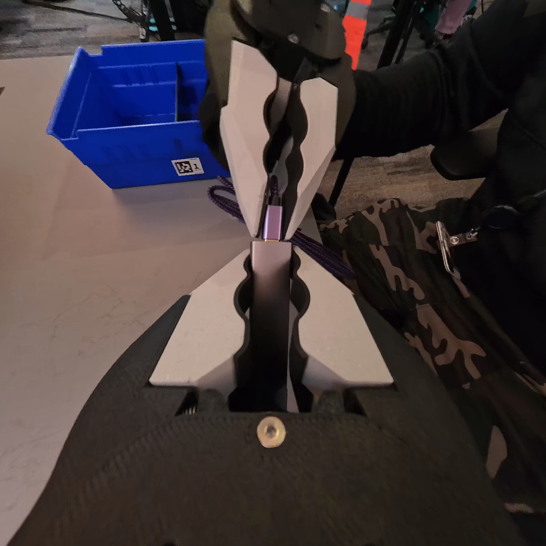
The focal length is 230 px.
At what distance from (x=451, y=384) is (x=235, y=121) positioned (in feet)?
1.20

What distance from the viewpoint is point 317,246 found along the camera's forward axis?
210 millimetres

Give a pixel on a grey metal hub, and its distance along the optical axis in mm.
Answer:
(270, 295), 115 mm

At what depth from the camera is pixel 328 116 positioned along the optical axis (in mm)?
132

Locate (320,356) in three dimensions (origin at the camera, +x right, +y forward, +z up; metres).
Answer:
(0.014, 0.069, -0.025)

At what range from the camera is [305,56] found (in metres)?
0.13

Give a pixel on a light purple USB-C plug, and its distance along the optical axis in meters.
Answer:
[273,220], 0.116 meters

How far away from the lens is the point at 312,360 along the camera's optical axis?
2.68 inches

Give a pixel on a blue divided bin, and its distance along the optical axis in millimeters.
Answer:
[133,127], 282 millimeters

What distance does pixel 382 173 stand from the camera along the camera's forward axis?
1.39 metres

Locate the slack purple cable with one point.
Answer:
(319, 254)

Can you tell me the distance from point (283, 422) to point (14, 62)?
0.93 meters

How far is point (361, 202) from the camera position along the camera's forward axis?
128.4cm

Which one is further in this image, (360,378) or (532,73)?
(532,73)

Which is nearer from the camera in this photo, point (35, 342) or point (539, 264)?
point (539, 264)

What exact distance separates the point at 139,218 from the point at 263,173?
313 mm

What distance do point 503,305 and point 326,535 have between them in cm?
35.3

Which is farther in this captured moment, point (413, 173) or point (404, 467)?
point (413, 173)

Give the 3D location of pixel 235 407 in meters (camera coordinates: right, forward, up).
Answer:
(-0.018, 0.109, -0.064)

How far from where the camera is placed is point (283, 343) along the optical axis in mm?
116

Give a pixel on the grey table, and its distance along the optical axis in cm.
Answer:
(74, 266), 31.5 cm

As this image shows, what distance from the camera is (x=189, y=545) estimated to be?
0.04 metres
